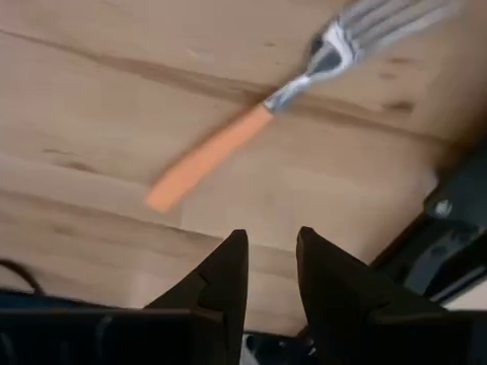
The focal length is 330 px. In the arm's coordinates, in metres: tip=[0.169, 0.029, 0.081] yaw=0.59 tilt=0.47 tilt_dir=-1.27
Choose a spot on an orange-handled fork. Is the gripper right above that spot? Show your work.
Orange-handled fork: at (258, 121)
Where the gripper would land: (289, 98)
Gap right in the image ~ -0.016 m
Gap up in the image ~ -0.015 m
Image right, in the arm's axes = (cos(yaw), sin(yaw)) = (cos(0.59), sin(0.59)) = (0.831, 0.556)
Image up, in the arm's axes = (-sin(yaw), cos(yaw)) = (-0.556, 0.831)
Move = gap right * image right + gap up * image up = -0.016 * (0.831, 0.556) + (-0.015) * (-0.556, 0.831) = (-0.005, -0.021) m
Goal = tip + move = (0.169, 0.029) + (-0.005, -0.021) = (0.164, 0.008) m
Distance to move = sqrt((-0.005)**2 + (-0.021)**2) = 0.022 m
Lined up (within 0.02 m)? 0.022 >= 0.02, so no
